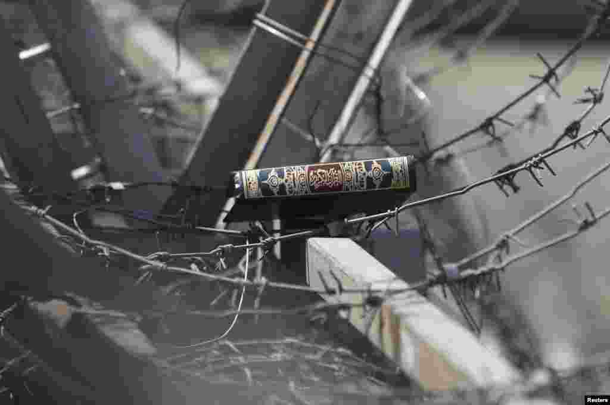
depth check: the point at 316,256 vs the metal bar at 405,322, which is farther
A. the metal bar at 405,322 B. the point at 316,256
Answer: B. the point at 316,256
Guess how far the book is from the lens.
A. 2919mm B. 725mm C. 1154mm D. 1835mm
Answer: C. 1154mm
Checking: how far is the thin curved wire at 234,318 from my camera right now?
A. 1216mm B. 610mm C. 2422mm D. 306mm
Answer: A. 1216mm
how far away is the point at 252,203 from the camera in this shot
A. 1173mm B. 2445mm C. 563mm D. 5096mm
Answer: A. 1173mm
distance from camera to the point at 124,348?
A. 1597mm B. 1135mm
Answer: B. 1135mm
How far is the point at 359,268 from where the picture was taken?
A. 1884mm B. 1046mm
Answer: B. 1046mm
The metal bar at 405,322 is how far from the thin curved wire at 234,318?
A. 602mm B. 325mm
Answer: B. 325mm
